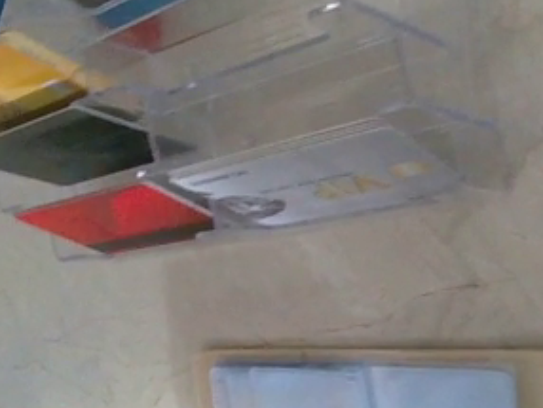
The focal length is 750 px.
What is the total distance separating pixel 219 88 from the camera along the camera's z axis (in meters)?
0.235

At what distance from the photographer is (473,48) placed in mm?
231

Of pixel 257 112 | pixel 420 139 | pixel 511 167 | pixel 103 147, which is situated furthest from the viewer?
pixel 103 147

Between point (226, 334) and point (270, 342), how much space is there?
0.077 ft

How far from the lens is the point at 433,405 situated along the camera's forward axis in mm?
246

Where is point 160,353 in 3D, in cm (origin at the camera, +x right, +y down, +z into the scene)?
(-5.0, 6.8, 34.5)

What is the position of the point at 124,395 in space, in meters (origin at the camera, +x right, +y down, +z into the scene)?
(-0.070, 0.091, 0.365)

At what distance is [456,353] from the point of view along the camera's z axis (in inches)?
9.69

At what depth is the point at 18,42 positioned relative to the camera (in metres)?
0.229

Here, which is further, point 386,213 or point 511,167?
point 386,213

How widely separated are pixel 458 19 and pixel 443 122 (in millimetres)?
43

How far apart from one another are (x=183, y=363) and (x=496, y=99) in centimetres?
18.5

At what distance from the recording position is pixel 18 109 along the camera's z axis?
26.8 cm

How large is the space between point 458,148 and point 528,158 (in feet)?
0.072

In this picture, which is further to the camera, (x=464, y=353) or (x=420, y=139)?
(x=464, y=353)

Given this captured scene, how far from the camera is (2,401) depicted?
436mm

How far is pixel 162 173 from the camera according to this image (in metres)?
0.253

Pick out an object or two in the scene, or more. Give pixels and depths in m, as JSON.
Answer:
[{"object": "whitish card", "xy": [316, 179], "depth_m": 0.237}, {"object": "red card", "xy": [116, 217], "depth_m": 0.299}, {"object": "black card", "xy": [46, 145], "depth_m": 0.275}]
